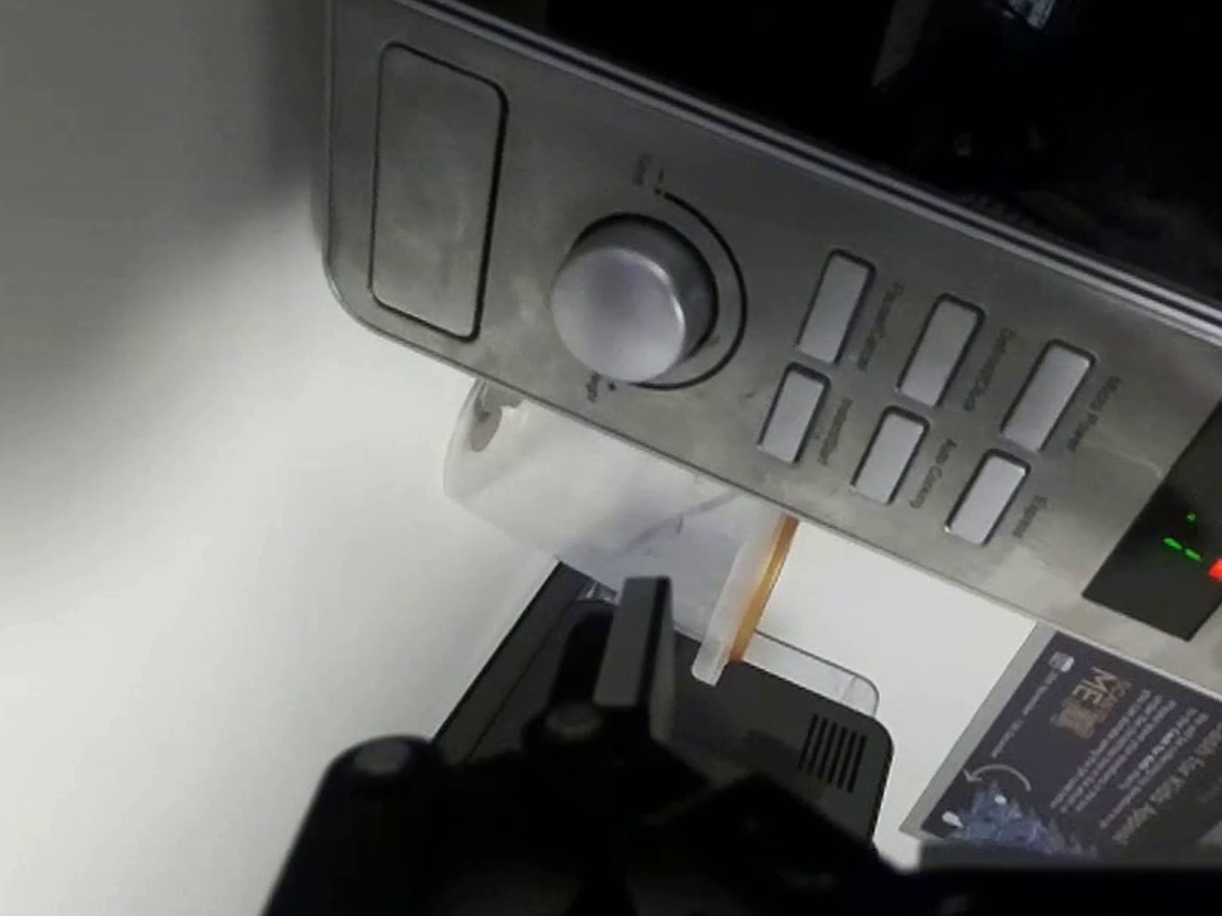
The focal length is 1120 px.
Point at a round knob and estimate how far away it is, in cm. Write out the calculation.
Pixel: (635, 300)
Endpoints: (565, 259), (699, 345)
Span in pixels = sqrt((699 - 565)^2 + (345 - 259)^2) = 159 px
Actual span: about 3.0 cm
Distance from the camera = focal length * actual span / span in pixels = 1120 * 3.0 / 159 = 21.1 cm
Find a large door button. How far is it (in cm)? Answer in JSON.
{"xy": [437, 194], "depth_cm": 22.8}
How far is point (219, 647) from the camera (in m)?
0.309
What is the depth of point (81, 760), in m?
0.267
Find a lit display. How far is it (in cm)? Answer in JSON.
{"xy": [1218, 518], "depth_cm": 21.1}
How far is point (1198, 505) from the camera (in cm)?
21.1
